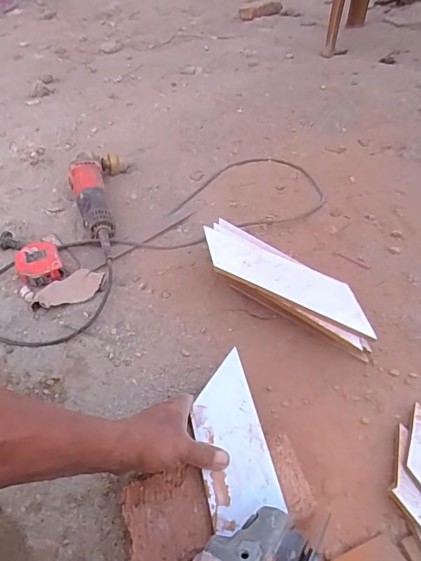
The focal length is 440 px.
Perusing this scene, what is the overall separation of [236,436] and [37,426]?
0.22 meters

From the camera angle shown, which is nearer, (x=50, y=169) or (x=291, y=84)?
(x=50, y=169)

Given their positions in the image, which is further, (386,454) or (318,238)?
(318,238)

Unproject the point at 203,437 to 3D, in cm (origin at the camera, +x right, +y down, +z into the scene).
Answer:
(-0.8, 17.2, 48.2)

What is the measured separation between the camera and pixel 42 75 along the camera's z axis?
4.837ft

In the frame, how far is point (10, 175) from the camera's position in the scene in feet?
3.45

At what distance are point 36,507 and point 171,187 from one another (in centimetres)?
65.8

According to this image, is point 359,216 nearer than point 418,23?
Yes

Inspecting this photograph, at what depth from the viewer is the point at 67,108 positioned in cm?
131.0

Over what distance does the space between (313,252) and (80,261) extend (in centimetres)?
42.8

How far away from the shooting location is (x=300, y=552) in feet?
1.16

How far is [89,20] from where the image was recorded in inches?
87.57

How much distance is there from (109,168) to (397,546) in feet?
2.80

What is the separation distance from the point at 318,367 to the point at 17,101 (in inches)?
49.32

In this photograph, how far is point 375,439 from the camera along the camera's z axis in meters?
0.53

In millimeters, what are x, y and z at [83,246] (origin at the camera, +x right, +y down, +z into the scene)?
(-238, -63, 821)

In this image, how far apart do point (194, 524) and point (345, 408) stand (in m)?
0.24

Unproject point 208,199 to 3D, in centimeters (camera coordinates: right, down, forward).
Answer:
(-0.3, -16.8, 90.5)

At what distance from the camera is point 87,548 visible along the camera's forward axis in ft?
1.53

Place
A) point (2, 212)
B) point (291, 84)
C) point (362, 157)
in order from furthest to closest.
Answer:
point (291, 84) → point (362, 157) → point (2, 212)

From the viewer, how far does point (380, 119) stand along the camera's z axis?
108.4cm

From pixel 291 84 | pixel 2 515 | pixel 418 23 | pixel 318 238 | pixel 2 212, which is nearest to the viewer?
pixel 2 515

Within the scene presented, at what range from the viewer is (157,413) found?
0.44 meters
